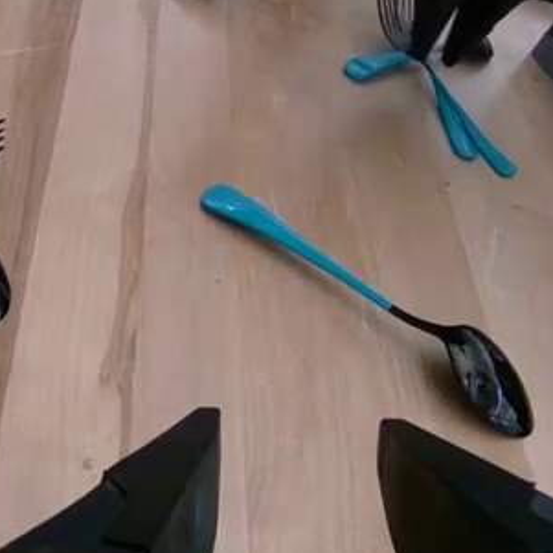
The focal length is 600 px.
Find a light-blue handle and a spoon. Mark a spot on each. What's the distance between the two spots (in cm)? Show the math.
Light-blue handle: at (226, 203), depth ≈ 29.7 cm
Spoon: at (487, 375), depth ≈ 28.1 cm
Gap across the image ≈ 15.0 cm
Depth gap = 29.7 - 28.1 = 1.6 cm
Total distance = sqrt(gap across the image^2 + depth gap^2) = sqrt(15.0^2 + 1.6^2) = 15.1 cm
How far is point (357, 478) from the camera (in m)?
0.25
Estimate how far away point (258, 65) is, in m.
0.38
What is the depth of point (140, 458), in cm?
8.1
